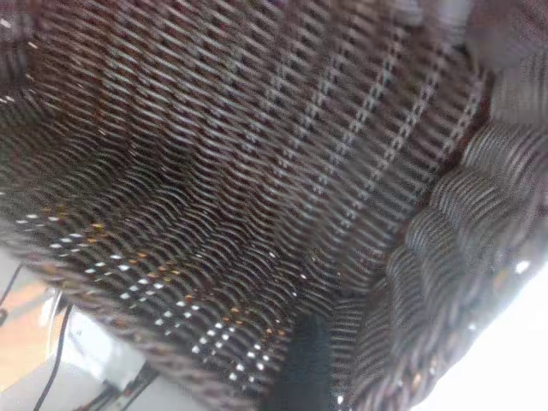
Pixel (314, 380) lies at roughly 3.7 in from the camera.
